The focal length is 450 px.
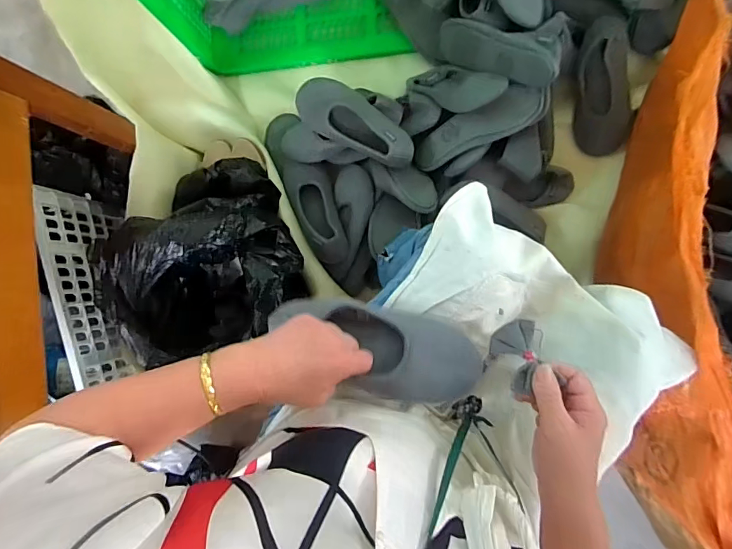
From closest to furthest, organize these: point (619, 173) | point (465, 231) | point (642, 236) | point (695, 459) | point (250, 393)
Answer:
1. point (250, 393)
2. point (465, 231)
3. point (695, 459)
4. point (642, 236)
5. point (619, 173)

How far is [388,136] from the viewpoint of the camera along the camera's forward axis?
0.79 meters

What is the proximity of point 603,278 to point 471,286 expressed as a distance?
42.1 cm

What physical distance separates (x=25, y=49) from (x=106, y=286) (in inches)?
26.29

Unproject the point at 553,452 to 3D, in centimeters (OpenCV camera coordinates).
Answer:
(17.5, 16.6, 42.6)

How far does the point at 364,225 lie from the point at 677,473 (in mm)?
630

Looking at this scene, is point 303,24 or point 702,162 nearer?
point 702,162

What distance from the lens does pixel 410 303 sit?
54.6cm

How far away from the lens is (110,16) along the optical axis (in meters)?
1.02

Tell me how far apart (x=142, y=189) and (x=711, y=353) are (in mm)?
953

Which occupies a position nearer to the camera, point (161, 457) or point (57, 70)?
point (161, 457)

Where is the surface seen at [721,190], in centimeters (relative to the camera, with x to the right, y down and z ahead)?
(59.6, -14.1, 77.6)

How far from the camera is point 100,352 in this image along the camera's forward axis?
0.88 m

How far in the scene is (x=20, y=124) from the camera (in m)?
0.56

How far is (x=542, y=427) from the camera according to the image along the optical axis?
1.430 ft

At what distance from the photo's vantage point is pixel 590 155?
3.071 feet

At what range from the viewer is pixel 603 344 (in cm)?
52.2

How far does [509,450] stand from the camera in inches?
21.13

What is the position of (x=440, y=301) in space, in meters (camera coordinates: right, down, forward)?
(0.088, 0.032, 0.538)

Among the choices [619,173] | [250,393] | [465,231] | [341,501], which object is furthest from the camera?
[619,173]

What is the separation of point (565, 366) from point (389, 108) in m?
0.59

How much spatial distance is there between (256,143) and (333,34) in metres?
0.32

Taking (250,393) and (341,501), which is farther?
(250,393)
